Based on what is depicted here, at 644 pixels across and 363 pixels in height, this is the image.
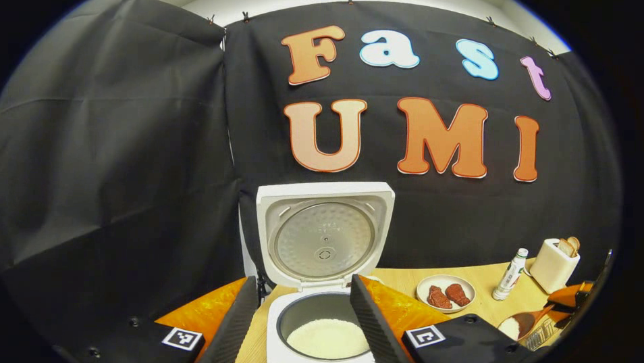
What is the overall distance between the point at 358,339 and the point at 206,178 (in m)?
0.805

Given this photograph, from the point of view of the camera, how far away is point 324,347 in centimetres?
32.3

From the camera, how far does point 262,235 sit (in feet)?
1.142

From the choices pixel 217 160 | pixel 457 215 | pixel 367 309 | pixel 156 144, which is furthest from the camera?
pixel 217 160

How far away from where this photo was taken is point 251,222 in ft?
3.265

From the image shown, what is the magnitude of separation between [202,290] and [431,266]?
95.0 centimetres

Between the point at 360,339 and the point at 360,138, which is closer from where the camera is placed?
the point at 360,339

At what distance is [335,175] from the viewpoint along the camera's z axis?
0.831 metres

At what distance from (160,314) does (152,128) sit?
0.724m

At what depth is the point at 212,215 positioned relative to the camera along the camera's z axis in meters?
0.800

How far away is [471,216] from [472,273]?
0.818ft

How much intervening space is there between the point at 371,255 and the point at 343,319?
8.08 inches

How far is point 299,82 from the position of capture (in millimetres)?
808

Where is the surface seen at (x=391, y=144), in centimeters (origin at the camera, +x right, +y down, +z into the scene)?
(24.9, -15.2, 73.7)

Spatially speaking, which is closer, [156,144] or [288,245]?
[288,245]

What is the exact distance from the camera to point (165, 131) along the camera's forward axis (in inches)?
22.07

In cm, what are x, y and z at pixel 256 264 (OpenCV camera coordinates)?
(-34.5, 50.8, 104.5)

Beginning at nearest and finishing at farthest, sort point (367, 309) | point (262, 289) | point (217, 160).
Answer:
1. point (367, 309)
2. point (217, 160)
3. point (262, 289)

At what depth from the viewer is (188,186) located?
2.203ft

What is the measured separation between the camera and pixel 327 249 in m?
0.391

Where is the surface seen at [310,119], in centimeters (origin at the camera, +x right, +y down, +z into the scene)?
(-4.3, -27.9, 82.2)

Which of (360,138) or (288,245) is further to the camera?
(360,138)

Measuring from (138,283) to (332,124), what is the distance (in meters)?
0.924
